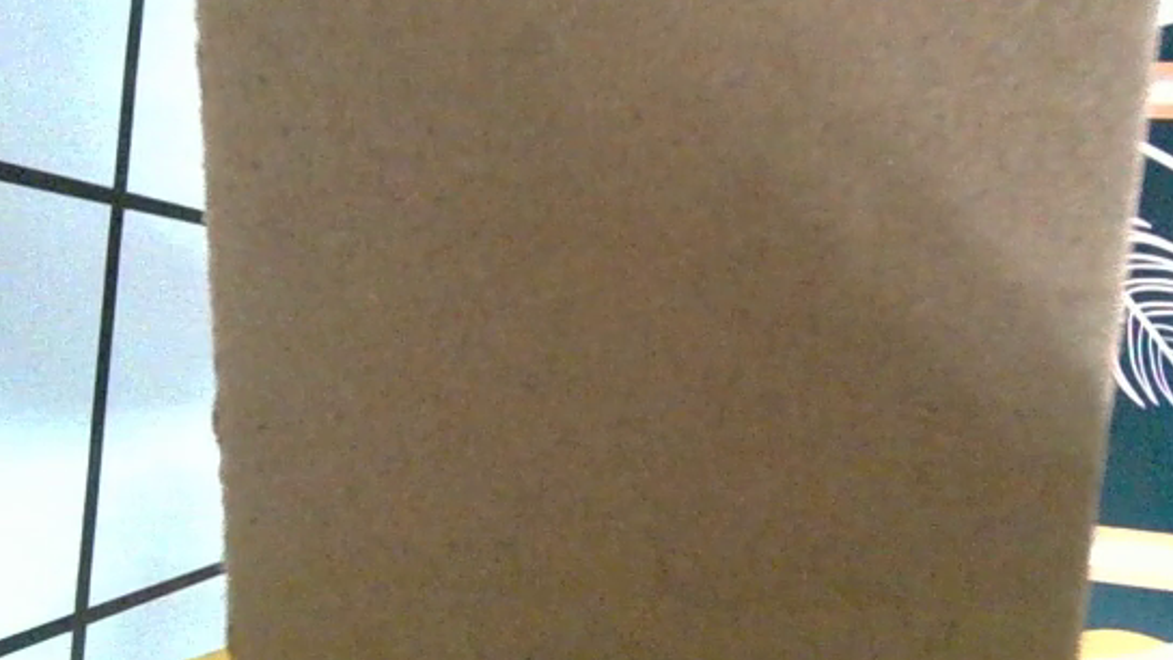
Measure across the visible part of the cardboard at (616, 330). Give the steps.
Real size ≈ 5.1 cm
Edge pixels: (216, 330), (1113, 330)
Size in pixels = 1113 − 216 = 897 px
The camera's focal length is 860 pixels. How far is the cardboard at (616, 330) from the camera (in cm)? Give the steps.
Distance from the camera = focal length × real size ÷ size in pixels = 860 × 5.1 ÷ 897 = 4.9 cm
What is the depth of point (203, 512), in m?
0.24
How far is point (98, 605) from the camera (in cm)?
20.6
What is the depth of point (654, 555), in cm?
5.0
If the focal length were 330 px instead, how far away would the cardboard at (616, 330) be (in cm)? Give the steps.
Distance from the camera = focal length × real size ÷ size in pixels = 330 × 5.1 ÷ 897 = 1.9 cm
